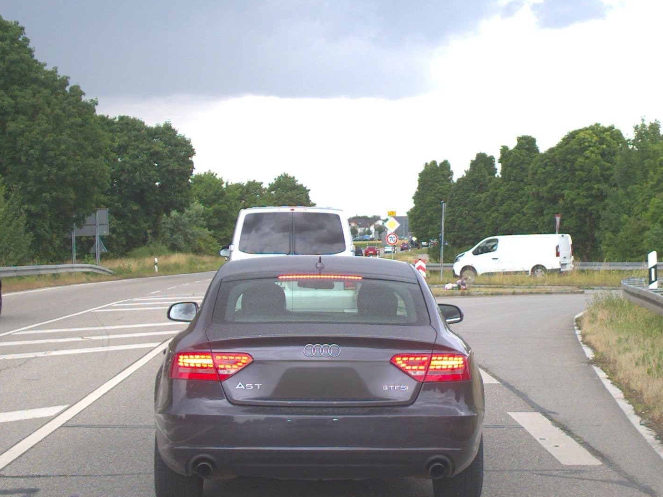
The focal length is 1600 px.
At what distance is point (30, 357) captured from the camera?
795 inches

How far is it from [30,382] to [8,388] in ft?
2.06

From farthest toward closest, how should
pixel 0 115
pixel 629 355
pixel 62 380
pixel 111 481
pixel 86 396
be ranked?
pixel 0 115
pixel 629 355
pixel 62 380
pixel 86 396
pixel 111 481

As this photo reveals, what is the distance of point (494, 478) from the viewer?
10.2m

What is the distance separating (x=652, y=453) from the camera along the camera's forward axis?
37.5 ft

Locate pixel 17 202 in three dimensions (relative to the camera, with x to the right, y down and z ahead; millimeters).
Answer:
(-11903, -1721, 60983)

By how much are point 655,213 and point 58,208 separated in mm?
27932

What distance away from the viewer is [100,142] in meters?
72.0

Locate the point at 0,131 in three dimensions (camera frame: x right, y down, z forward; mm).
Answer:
(-15220, -5356, 74011)

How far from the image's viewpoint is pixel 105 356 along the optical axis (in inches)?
807

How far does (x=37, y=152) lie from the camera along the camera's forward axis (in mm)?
70050

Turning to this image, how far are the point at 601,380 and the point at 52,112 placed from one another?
57.3 metres

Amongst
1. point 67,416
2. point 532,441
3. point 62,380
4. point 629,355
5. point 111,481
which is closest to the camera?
point 111,481

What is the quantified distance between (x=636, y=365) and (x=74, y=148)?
54.4 meters

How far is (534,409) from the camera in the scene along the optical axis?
46.8 ft

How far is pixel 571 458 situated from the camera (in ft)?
36.6

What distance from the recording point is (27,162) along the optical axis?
232 feet

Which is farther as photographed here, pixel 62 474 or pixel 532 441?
pixel 532 441

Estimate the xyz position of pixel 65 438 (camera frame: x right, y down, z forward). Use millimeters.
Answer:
(-2000, 1420, 12073)

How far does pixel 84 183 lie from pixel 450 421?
213 feet

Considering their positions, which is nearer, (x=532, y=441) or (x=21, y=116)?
(x=532, y=441)

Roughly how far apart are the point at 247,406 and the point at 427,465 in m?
0.95

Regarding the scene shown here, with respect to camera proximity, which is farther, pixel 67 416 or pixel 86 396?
pixel 86 396
